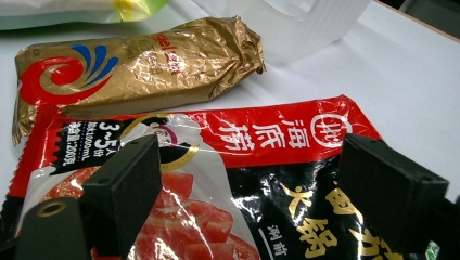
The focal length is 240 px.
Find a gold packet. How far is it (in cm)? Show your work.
Position in the image: (107, 77)
Endpoints: (17, 96), (260, 41)
Apparent size = sqrt((260 - 17)^2 + (96 - 41)^2) = 249 px
True size: about 17.3 cm
Distance = focal length * true size / apparent size = 240 * 17.3 / 249 = 16.7 cm
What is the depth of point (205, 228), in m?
0.108
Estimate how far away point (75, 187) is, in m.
0.098
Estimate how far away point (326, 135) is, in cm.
15.3
